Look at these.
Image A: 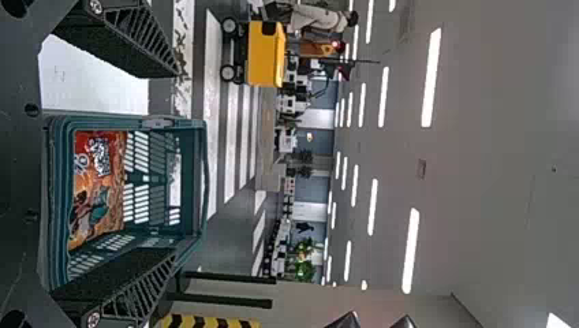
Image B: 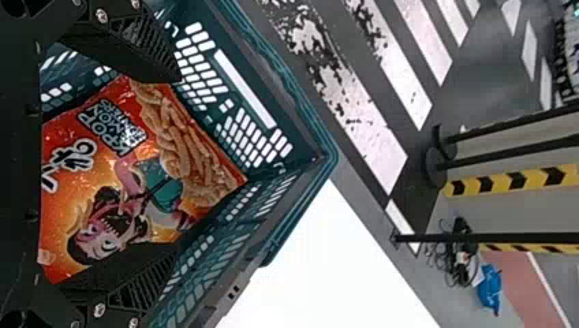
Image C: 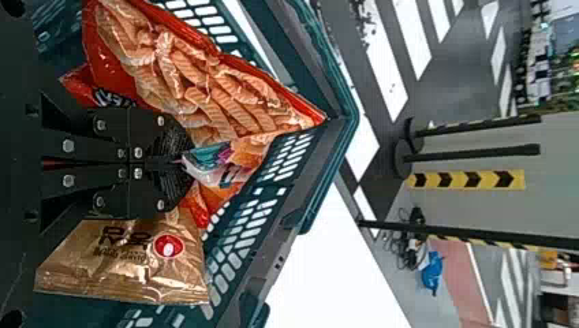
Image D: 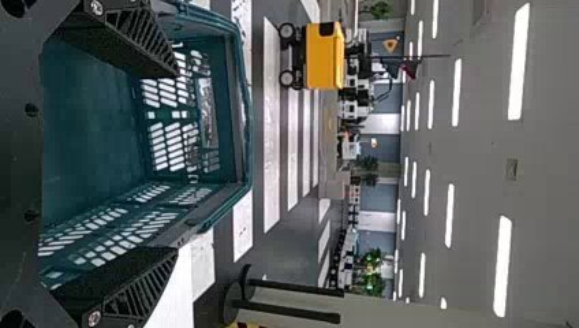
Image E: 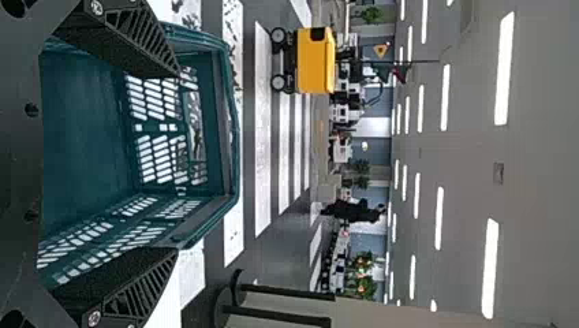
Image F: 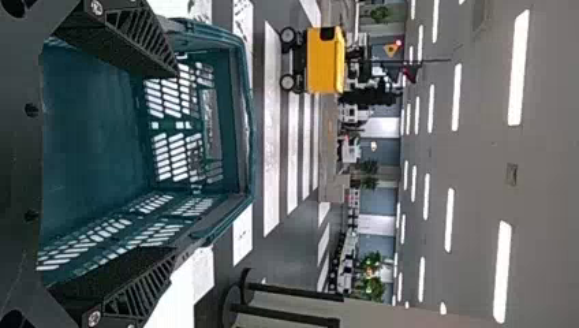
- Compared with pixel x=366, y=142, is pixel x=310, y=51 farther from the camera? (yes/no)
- No
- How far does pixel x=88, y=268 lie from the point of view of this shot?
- 25 cm
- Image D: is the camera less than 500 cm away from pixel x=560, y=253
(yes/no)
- Yes
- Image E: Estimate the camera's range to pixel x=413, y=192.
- 864 cm
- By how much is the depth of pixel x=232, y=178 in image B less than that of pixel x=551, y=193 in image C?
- 155 cm
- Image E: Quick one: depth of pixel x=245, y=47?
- 273 cm
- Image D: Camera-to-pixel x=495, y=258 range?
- 376 cm
